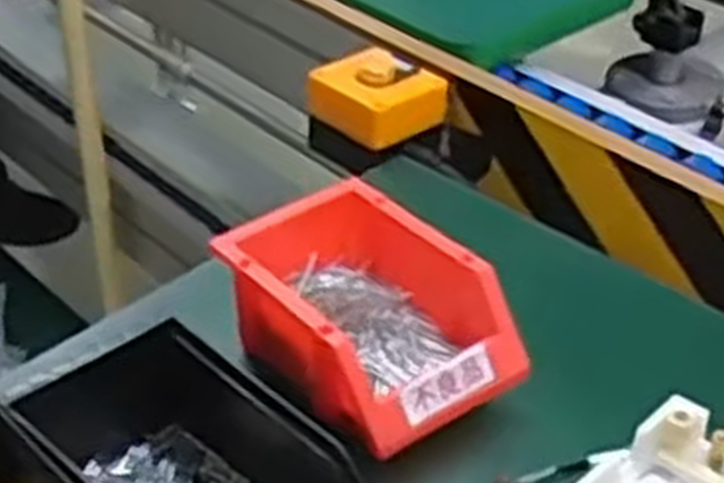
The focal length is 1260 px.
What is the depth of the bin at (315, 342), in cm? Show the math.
Endpoints: (302, 197), (435, 433)
True size ≈ 15.3 cm
Apparent size = sqrt((435 - 302)^2 + (433 - 197)^2) = 271 px
Depth = focal length * true size / apparent size = 1260 * 15.3 / 271 = 71.1 cm
